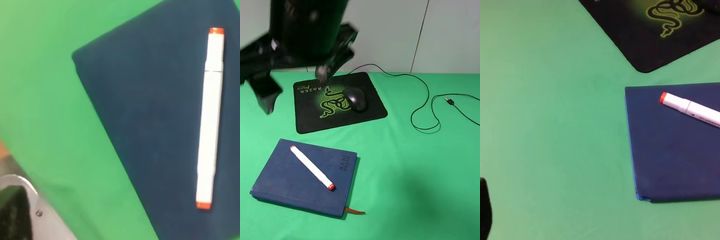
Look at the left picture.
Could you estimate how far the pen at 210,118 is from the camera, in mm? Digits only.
371
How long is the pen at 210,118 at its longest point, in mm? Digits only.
164
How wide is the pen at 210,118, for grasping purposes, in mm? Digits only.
16
